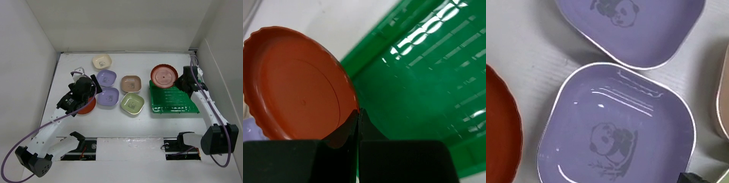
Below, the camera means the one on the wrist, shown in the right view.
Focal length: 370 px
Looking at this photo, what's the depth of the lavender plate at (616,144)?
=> I'd say 37.3 centimetres.
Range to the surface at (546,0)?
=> It's 38.1 centimetres away.
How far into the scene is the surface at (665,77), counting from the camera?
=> About 40.7 centimetres.
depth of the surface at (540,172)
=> Around 33.9 centimetres.
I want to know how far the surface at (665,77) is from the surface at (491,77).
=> The distance is about 18.2 centimetres.
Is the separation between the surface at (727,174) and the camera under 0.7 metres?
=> Yep
